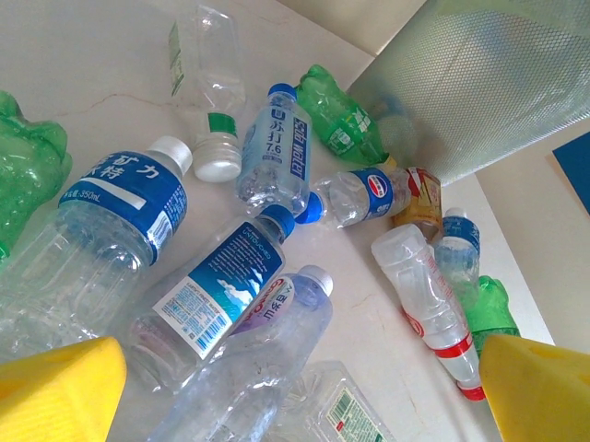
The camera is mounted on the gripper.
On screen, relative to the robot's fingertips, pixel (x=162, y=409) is lower.
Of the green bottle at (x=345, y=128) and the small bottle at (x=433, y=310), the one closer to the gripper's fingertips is the small bottle.
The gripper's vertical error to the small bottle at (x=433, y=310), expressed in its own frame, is 17.0 centimeters down.
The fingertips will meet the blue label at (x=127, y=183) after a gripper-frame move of 9.7 centimeters left, 0.2 centimeters up and 12.3 centimeters forward.
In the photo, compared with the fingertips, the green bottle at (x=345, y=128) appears higher.
